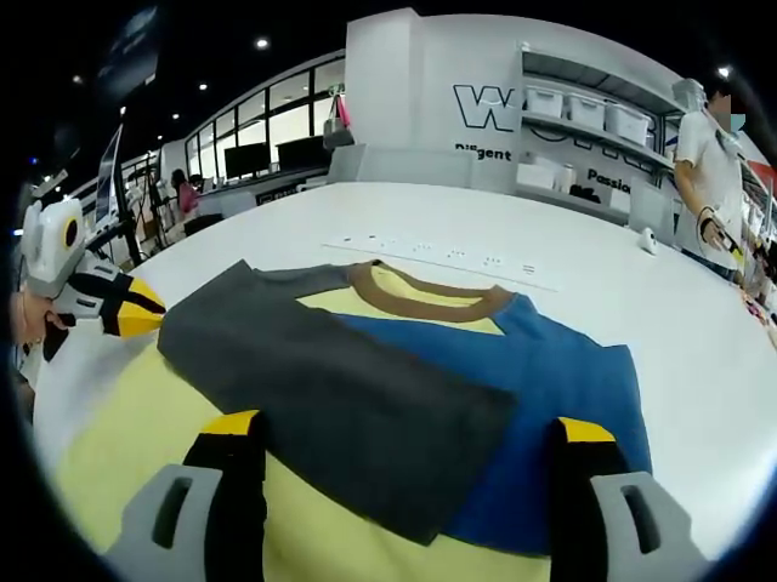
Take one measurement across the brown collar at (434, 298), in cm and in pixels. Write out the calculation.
Real size: about 12.9 cm
Edges: (348, 279), (497, 312)
Size in pixels = sqrt((497 - 348)^2 + (312 - 279)^2) = 153 px
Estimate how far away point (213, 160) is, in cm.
365.9
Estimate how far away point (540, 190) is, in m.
1.465
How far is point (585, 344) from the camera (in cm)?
15.0
